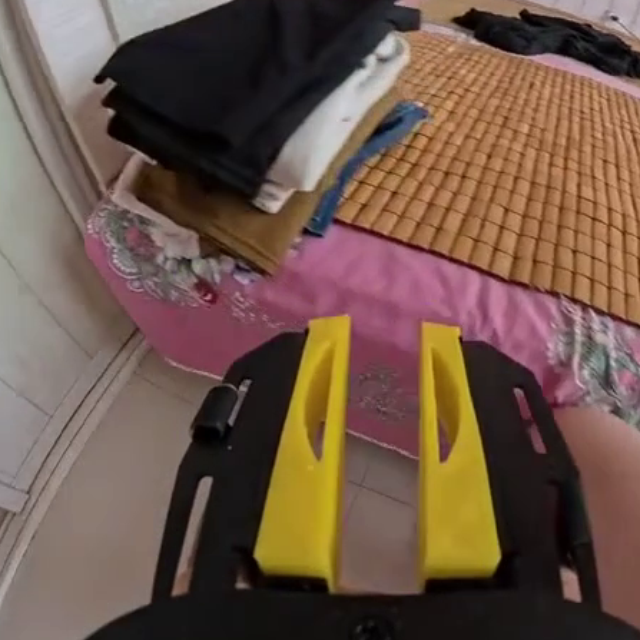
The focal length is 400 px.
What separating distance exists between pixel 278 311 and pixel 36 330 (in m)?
0.849

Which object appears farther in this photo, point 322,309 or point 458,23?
point 458,23

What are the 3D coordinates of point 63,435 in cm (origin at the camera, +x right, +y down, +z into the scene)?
(-85.4, 37.1, 117.0)

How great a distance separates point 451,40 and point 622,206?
107.6 centimetres

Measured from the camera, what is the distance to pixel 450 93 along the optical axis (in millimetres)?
954

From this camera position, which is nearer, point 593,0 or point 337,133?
point 337,133

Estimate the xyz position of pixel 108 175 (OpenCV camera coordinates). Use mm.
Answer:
(-567, -371, 958)

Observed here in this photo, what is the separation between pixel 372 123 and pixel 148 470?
3.603 feet

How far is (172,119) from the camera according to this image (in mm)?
543

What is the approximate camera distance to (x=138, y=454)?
1.153 meters

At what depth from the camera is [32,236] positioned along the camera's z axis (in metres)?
0.934

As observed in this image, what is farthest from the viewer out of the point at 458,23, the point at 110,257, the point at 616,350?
the point at 458,23

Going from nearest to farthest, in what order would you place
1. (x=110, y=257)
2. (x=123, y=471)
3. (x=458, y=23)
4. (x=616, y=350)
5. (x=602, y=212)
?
(x=616, y=350), (x=602, y=212), (x=110, y=257), (x=123, y=471), (x=458, y=23)

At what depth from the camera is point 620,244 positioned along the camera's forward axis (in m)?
0.580

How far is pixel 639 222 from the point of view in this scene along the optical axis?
2.025 feet

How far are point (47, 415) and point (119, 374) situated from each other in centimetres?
28.4

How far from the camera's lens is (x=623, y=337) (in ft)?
1.572

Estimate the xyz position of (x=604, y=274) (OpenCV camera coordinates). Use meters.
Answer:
(0.456, -0.075, 0.541)

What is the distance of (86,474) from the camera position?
112.5cm

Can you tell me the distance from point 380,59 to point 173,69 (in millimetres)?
344

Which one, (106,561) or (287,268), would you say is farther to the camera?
(106,561)

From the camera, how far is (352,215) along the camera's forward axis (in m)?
0.648

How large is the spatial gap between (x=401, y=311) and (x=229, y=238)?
292 millimetres
